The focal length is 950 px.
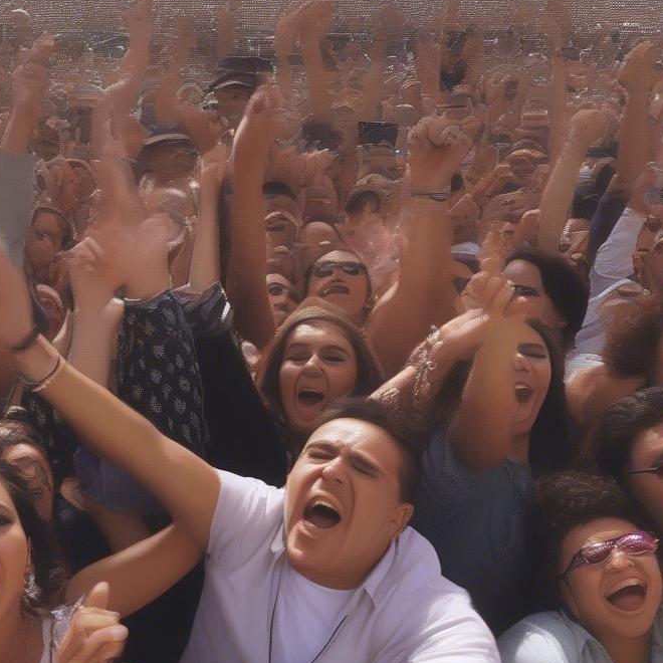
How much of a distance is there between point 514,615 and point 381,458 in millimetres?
407

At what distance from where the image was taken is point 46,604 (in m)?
1.51

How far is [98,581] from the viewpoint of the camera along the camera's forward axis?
5.06ft

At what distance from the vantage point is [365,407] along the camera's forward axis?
1.64 meters

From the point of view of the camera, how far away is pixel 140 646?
176cm

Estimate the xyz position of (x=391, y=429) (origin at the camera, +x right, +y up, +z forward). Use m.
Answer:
(0.10, -0.17, 1.62)

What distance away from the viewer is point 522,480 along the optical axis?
175 cm

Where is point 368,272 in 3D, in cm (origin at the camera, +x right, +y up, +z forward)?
(10, 17, 271)

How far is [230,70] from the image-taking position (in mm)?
4257

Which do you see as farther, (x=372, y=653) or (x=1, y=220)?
(x=1, y=220)

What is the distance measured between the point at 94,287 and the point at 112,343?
0.11m

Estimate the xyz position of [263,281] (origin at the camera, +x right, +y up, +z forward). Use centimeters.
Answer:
(-18, 13, 247)

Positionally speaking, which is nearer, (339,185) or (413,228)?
(413,228)

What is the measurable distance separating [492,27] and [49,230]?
1365cm

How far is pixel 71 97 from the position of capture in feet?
19.1

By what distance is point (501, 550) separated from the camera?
1679mm

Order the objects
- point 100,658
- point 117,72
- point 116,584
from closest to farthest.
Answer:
point 100,658, point 116,584, point 117,72

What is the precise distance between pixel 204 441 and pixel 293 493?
350mm

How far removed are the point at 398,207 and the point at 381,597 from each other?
7.04 ft

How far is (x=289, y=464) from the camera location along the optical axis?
6.50ft

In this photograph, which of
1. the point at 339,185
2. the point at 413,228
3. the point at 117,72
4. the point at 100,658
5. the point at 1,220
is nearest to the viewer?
the point at 100,658

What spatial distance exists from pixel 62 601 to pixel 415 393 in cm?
73

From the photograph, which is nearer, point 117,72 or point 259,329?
point 259,329
